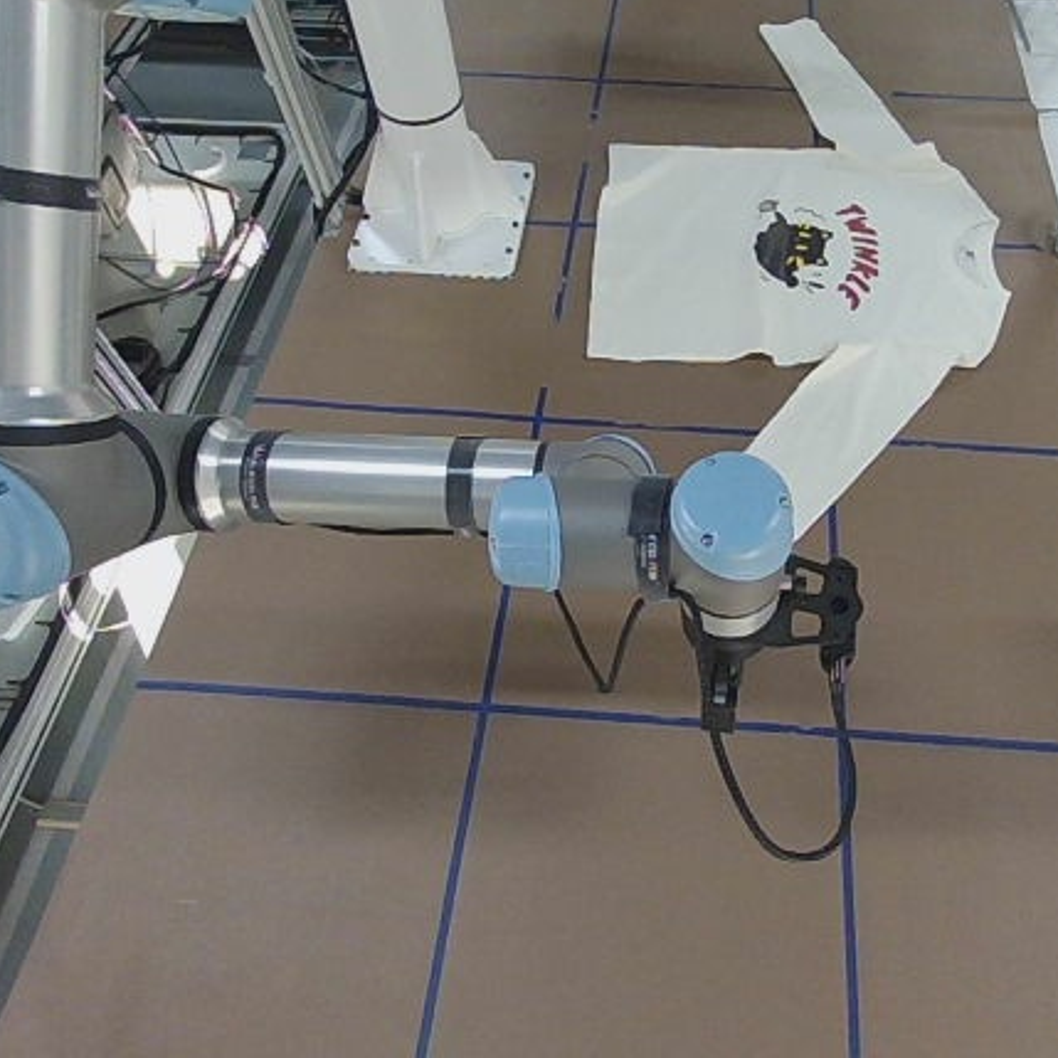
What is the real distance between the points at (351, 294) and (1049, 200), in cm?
114.0
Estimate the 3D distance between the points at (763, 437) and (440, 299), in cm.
54.1
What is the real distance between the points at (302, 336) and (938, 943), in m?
1.118
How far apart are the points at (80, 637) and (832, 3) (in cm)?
200.0
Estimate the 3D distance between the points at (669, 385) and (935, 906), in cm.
71.4
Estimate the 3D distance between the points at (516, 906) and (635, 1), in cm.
168.7
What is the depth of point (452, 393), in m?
1.273
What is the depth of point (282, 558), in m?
1.126
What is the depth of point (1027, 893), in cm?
91.0
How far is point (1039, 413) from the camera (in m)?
1.261
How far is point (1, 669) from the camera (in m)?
1.796
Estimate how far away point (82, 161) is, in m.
0.576
